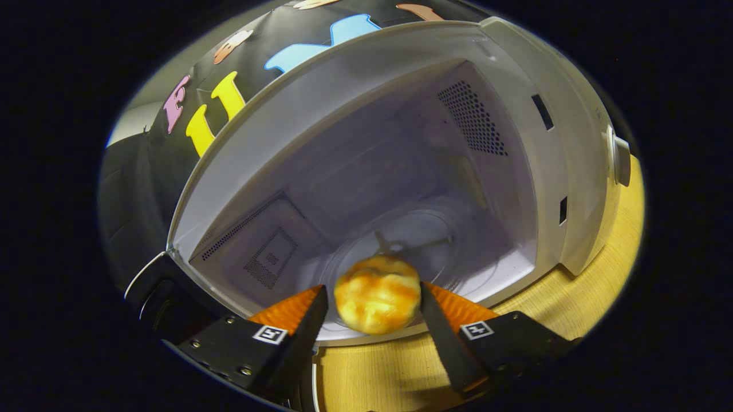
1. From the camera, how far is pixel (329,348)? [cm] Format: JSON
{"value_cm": 17.5}
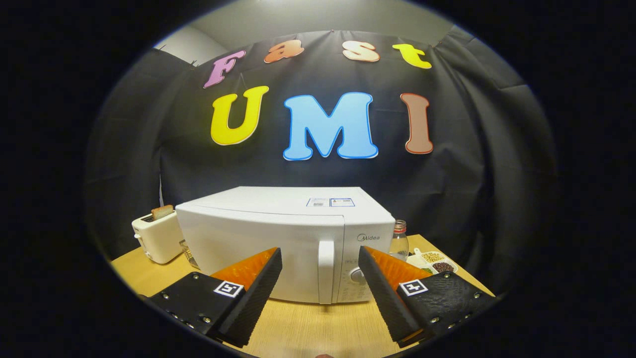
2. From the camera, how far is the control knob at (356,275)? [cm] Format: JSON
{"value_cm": 20.6}
